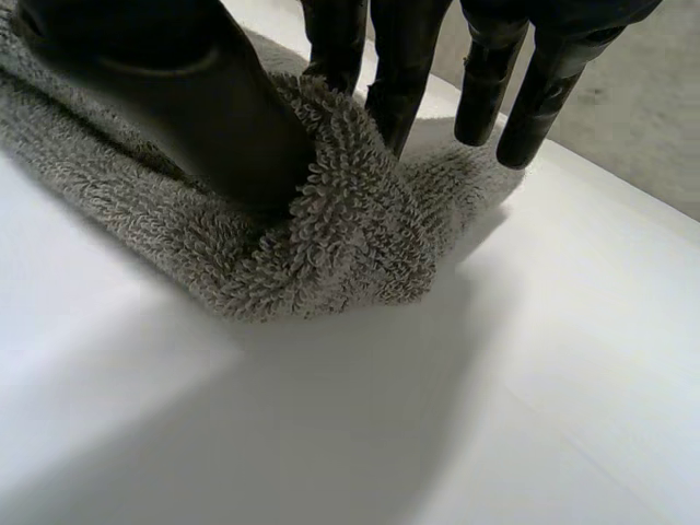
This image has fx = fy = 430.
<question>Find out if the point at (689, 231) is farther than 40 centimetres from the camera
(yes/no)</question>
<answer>Yes.</answer>
